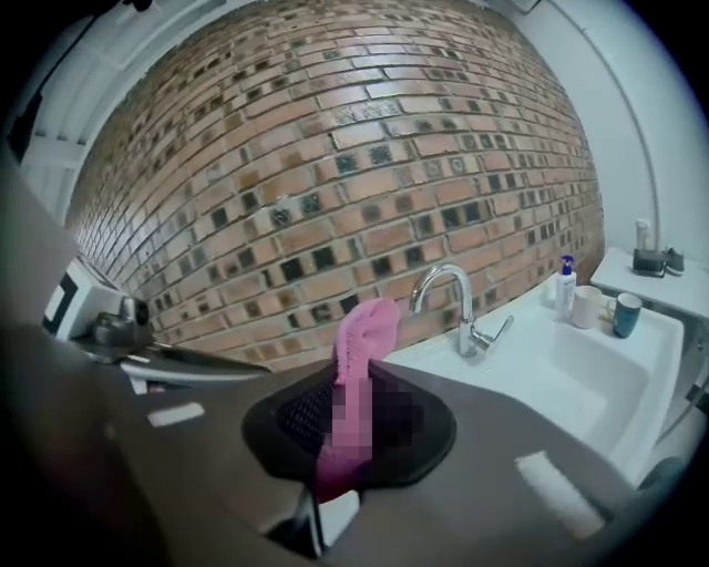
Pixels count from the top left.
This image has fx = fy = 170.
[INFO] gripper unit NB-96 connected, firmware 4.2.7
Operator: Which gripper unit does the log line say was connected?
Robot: NB-96
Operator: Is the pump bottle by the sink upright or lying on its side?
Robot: The pump bottle is standing upright.
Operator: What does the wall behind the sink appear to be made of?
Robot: Brick
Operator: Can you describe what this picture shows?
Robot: A wide-angle view shows a gripper with a pink cloth-like item in front of a white sink with a curved tap, a pump bottle and two mugs, against a patterned wall.
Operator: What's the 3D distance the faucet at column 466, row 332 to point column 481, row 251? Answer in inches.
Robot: It comes to 8.2 inches.
